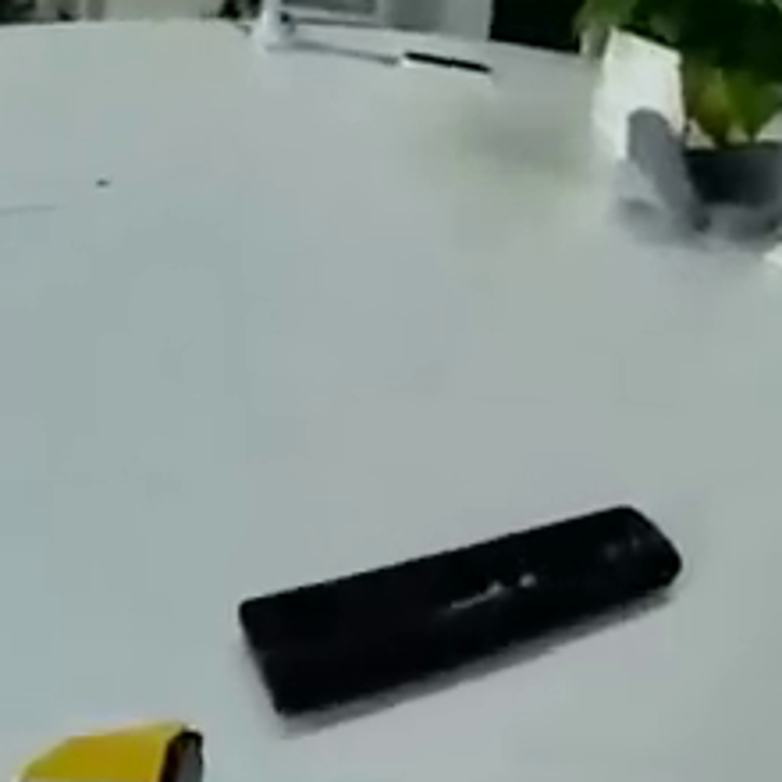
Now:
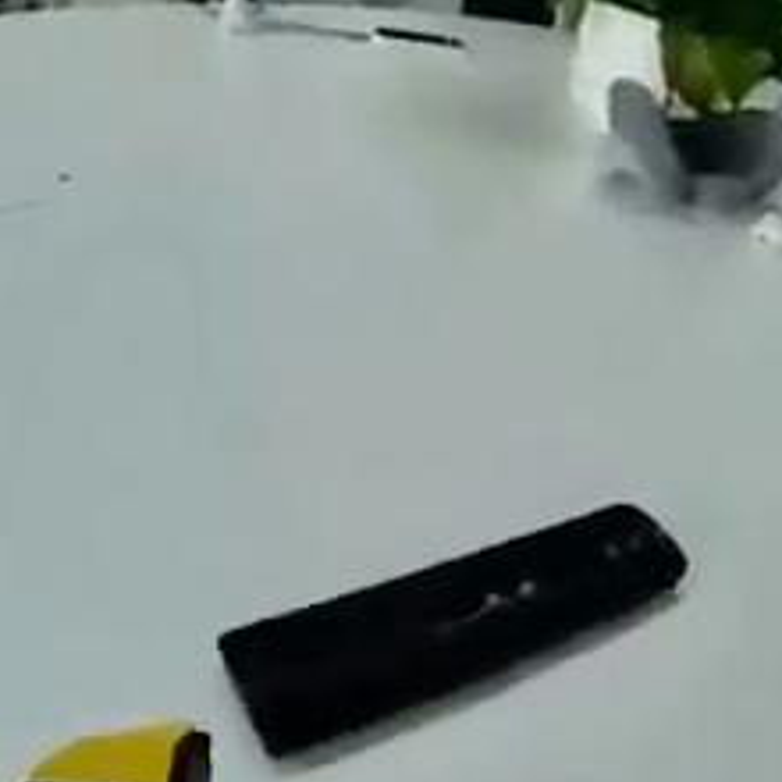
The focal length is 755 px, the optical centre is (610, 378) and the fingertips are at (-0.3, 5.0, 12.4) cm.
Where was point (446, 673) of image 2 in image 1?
[451, 650]
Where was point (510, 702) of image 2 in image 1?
[512, 683]
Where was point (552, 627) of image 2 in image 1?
[553, 615]
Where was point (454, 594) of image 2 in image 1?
[459, 580]
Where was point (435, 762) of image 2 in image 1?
[440, 737]
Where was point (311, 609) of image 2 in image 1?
[324, 585]
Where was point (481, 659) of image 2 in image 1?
[485, 640]
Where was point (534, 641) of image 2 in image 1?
[536, 626]
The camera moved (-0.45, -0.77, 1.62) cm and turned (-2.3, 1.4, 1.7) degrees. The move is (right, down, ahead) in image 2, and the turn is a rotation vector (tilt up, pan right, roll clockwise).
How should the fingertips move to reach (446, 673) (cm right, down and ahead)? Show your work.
Match in image 1: (451, 650)
Lens distortion: large, but it has little effect on this depth
Without the rotation = (451, 650) rotated by (2.3, -1.4, -1.7) degrees = (442, 622)
Parallax in y = 622 - 673 = -51 px
Pixels from centre = 622 - 378 = 244 px
Depth = (focal length * move down - pixels from centre * move ahead) / parallax = (755 * (-0.77) - 244 * 1.62) / (-51) = (-581.35 - 395.28) / (-51) = -976.63 / (-51) = 19.1 cm
Right of the camera ≈ -4.5 cm
Down from the camera ≈ 8.0 cm
From the fingertips = (right, down, depth) - fingertips = (-4.5, 8.0, 19.1) - (-0.3, 5.0, 12.4) = (-4.2, 3.0, 6.7) cm
Between the fingers? no
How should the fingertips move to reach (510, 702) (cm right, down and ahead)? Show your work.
Match in image 1: (512, 683)
Lens distortion: large, but it has little effect on this depth
Without the rotation = (512, 683) rotated by (2.3, -1.4, -1.7) degrees = (503, 652)
Parallax in y = 652 - 702 = -50 px
Pixels from centre = 652 - 378 = 274 px
Depth = (focal length * move down - pixels from centre * move ahead) / parallax = (755 * (-0.77) - 274 * 1.62) / (-50) = (-581.35 - 443.88) / (-50) = -1025.23 / (-50) = 20.5 cm
Right of the camera ≈ -2.9 cm
Down from the camera ≈ 9.4 cm
From the fingertips = (right, down, depth) - fingertips = (-2.9, 9.4, 20.5) - (-0.3, 5.0, 12.4) = (-2.6, 4.4, 8.1) cm
Between the fingers? no
